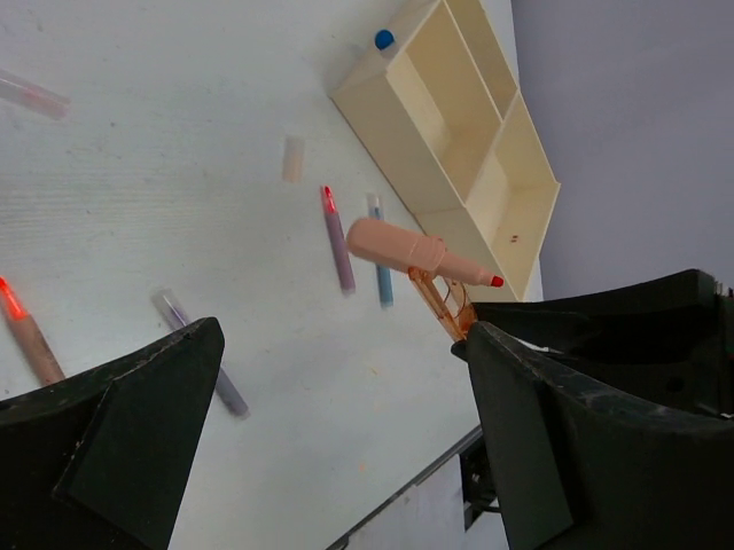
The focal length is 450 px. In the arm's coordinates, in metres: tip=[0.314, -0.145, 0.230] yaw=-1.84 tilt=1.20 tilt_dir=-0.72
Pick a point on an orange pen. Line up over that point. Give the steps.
Orange pen: pixel (26, 332)
Where the gripper would land: (113, 329)
Offset right in the picture ≈ -0.048 m
Offset up in the picture ≈ -0.003 m
Picture right, in the arm's axes = (cos(yaw), sin(yaw)) = (cos(-1.84), sin(-1.84)) = (-0.266, -0.964)
Picture up, in the arm's axes = (-sin(yaw), cos(yaw)) = (0.964, -0.266)
Move = offset right × picture right + offset up × picture up = -0.048 × (-0.266, -0.964) + (-0.003) × (0.964, -0.266) = (0.010, 0.047) m
Goal = tip + move = (0.314, -0.145) + (0.010, 0.047) = (0.324, -0.098) m
Distance to move = √(0.010² + 0.047²) = 0.048 m
Lined up before moving (within 0.02 m)? 0.048 ≥ 0.02, so no
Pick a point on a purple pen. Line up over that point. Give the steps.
Purple pen: pixel (335, 229)
Where the gripper would land: (113, 329)
Offset right in the picture ≈ 0.189 m
Offset up in the picture ≈ 0.095 m
Picture right, in the arm's axes = (cos(yaw), sin(yaw)) = (cos(-1.84), sin(-1.84)) = (-0.266, -0.964)
Picture up, in the arm's axes = (-sin(yaw), cos(yaw)) = (0.964, -0.266)
Move = offset right × picture right + offset up × picture up = 0.189 × (-0.266, -0.964) + 0.095 × (0.964, -0.266) = (0.041, -0.207) m
Goal = tip + move = (0.314, -0.145) + (0.041, -0.207) = (0.355, -0.352) m
Distance to move = √(0.041² + (-0.207)²) = 0.211 m
Lined up before moving (within 0.02 m)? 0.211 ≥ 0.02, so no
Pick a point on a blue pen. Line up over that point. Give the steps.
Blue pen: pixel (373, 199)
Where the gripper would land: (113, 329)
Offset right in the picture ≈ 0.247 m
Offset up in the picture ≈ 0.136 m
Picture right, in the arm's axes = (cos(yaw), sin(yaw)) = (cos(-1.84), sin(-1.84)) = (-0.266, -0.964)
Picture up, in the arm's axes = (-sin(yaw), cos(yaw)) = (0.964, -0.266)
Move = offset right × picture right + offset up × picture up = 0.247 × (-0.266, -0.964) + 0.136 × (0.964, -0.266) = (0.065, -0.274) m
Goal = tip + move = (0.314, -0.145) + (0.065, -0.274) = (0.379, -0.419) m
Distance to move = √(0.065² + (-0.274)²) = 0.282 m
Lined up before moving (within 0.02 m)? 0.282 ≥ 0.02, so no
